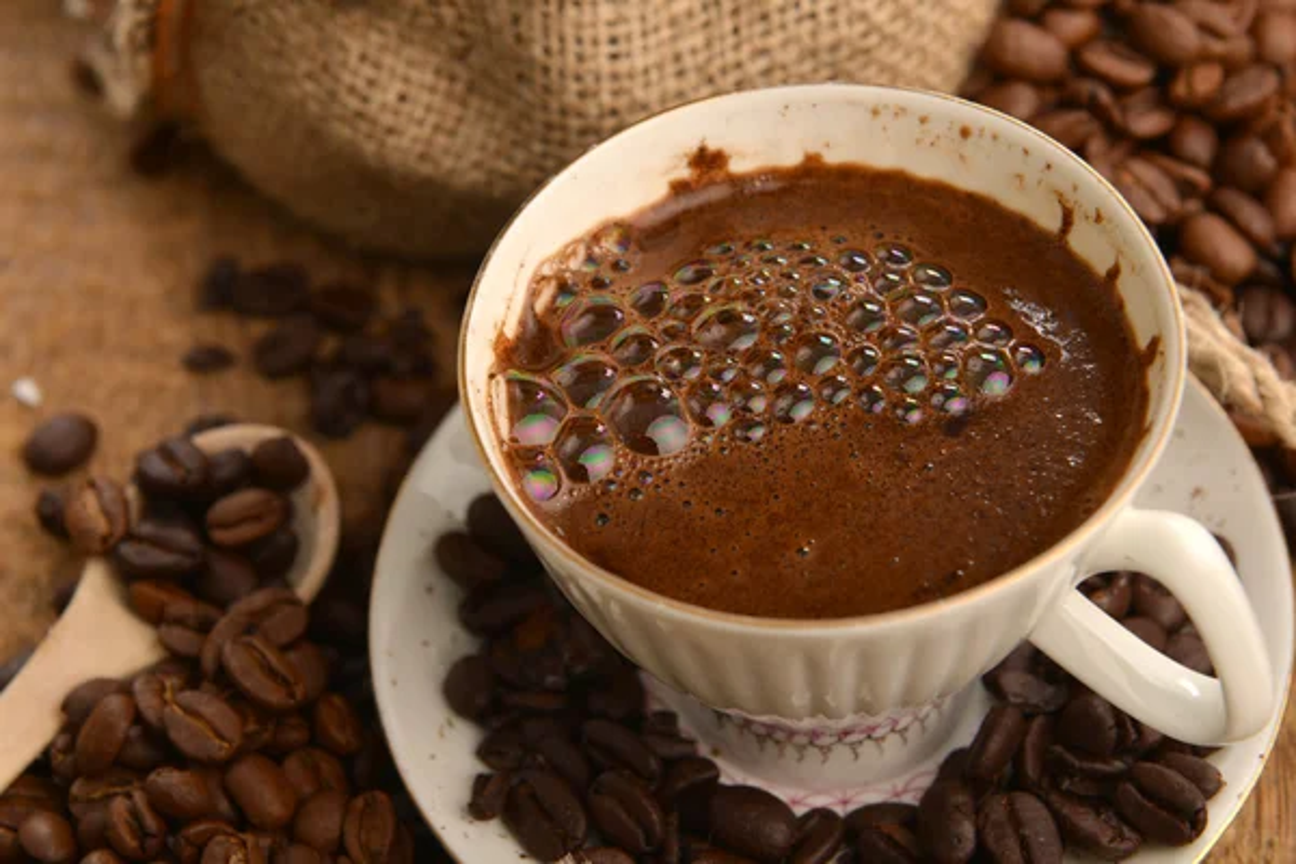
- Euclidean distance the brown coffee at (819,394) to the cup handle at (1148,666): 5 cm
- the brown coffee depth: 25 cm
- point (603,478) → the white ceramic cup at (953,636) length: 5 cm
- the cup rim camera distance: 22 cm
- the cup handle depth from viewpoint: 24 cm
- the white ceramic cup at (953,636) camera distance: 23 cm
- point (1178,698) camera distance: 24 cm
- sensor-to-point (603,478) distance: 25 cm
